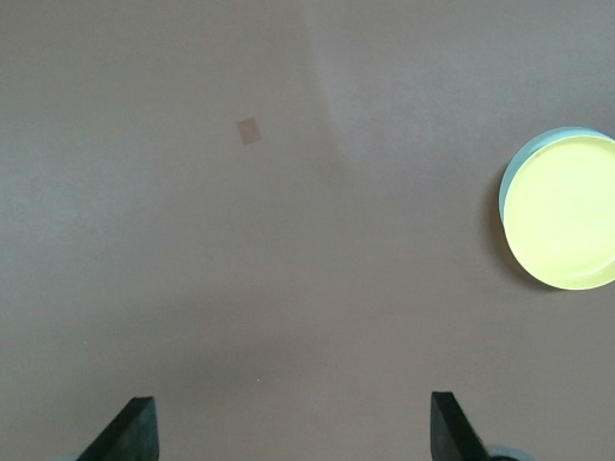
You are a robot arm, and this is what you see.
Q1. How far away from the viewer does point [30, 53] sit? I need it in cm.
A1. 57.6 centimeters, roughly.

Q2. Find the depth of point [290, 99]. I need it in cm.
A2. About 57.0 centimeters from the camera.

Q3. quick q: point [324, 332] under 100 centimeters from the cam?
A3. yes

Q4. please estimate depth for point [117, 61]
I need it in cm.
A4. 57.3 centimeters or so.

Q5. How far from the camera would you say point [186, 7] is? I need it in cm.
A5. Roughly 56.4 centimeters from the viewpoint.

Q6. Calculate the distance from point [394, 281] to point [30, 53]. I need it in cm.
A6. They're about 53.1 centimeters apart.

